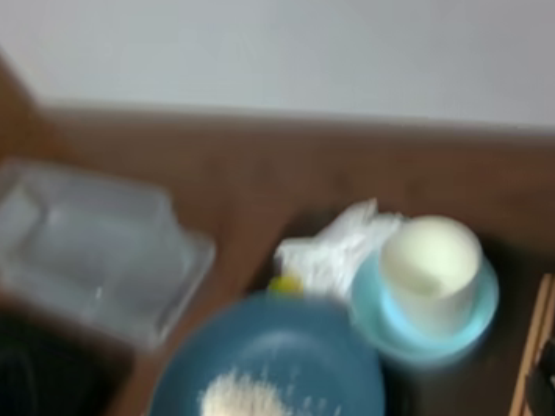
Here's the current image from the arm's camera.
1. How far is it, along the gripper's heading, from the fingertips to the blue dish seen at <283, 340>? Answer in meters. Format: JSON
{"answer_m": 0.304}
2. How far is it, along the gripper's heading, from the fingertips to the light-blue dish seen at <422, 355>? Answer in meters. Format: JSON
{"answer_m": 0.238}
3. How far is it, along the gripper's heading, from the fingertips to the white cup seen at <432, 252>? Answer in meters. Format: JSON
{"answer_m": 0.276}
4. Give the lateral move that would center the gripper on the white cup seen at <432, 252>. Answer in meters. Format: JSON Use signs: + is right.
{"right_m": 0.123}
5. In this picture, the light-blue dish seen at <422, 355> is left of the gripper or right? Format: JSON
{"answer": "right"}
